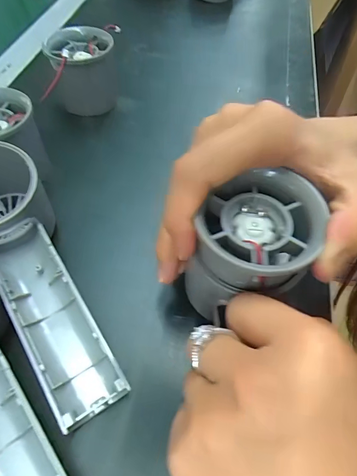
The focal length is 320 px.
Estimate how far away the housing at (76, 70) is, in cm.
28.3
